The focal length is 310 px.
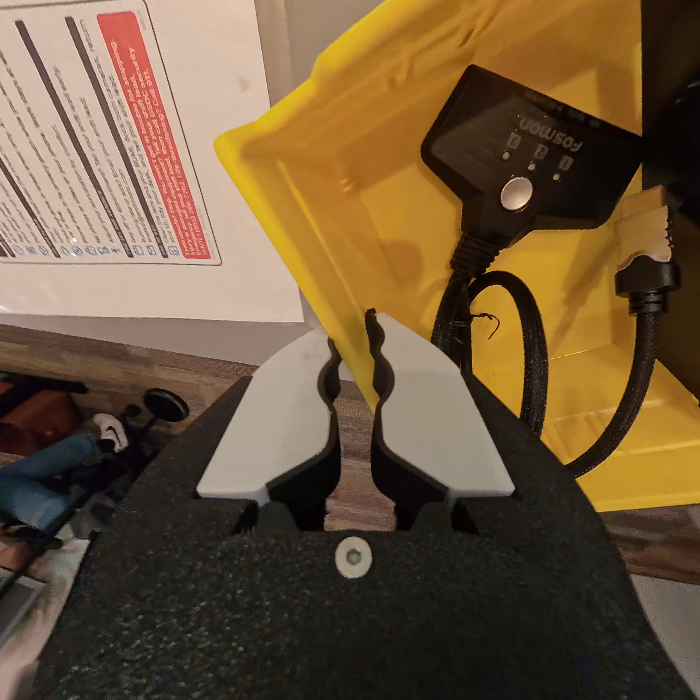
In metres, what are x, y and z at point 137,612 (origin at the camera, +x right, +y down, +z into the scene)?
(-0.030, 0.037, 0.045)

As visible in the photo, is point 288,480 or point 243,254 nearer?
point 288,480

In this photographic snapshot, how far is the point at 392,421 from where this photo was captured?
0.258ft

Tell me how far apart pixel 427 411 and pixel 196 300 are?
21.5 cm

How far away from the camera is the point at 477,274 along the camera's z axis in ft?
0.53

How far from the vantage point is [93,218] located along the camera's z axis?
210 mm

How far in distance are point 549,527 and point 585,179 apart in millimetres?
153

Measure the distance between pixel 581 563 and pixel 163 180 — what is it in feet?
0.81

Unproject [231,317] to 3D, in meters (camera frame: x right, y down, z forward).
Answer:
(-0.092, -0.025, 0.244)

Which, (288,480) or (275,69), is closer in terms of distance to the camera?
(288,480)

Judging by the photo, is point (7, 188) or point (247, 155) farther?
point (7, 188)

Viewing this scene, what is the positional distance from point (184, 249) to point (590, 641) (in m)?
0.25

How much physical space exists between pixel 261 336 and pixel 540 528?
226 millimetres

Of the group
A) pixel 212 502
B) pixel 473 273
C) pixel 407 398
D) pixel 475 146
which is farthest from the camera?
pixel 473 273

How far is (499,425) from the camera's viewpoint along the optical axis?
0.08 metres

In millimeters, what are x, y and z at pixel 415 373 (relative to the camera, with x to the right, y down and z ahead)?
(20, 7, 94)

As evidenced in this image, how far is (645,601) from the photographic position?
7.063ft

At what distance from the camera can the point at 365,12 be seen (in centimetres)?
13.4

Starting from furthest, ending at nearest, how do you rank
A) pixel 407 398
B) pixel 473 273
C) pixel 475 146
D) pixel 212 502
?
pixel 473 273 → pixel 475 146 → pixel 407 398 → pixel 212 502

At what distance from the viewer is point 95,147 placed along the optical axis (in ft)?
0.60

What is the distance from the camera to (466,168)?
140mm

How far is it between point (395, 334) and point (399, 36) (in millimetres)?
82

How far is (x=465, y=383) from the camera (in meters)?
0.09
